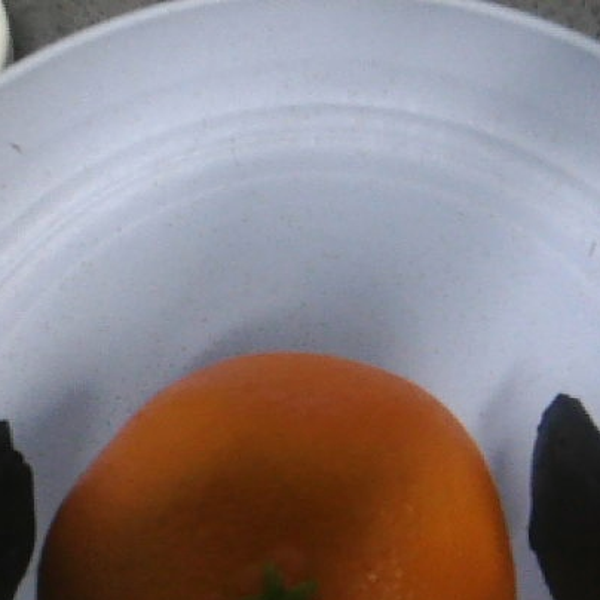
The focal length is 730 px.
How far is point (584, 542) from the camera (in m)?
0.094
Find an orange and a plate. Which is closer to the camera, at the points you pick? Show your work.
Orange: at (281, 542), depth: about 9.2 cm
Plate: at (450, 193), depth: about 17.6 cm
Depths: 9.2 < 17.6
Answer: orange
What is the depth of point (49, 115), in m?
0.158
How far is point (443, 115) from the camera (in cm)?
16.9
